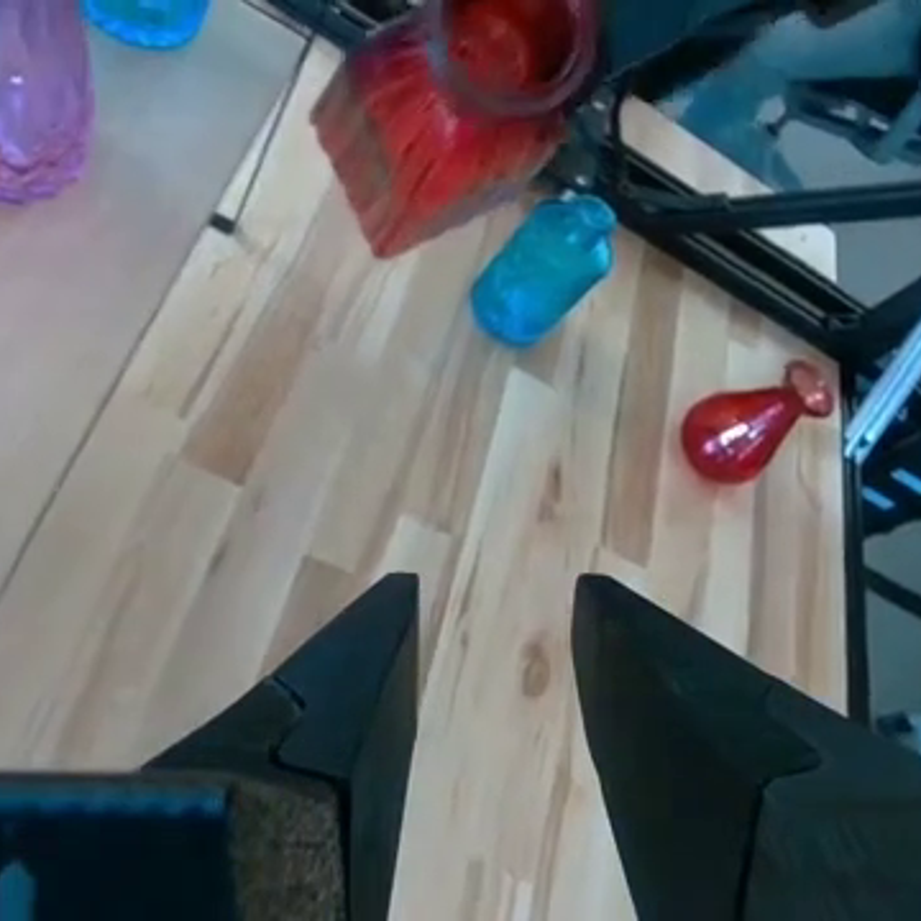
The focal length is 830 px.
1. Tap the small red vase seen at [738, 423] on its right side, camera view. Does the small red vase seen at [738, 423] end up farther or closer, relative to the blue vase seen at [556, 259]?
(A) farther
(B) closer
(B) closer
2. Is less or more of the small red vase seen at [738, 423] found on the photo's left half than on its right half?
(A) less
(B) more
(A) less
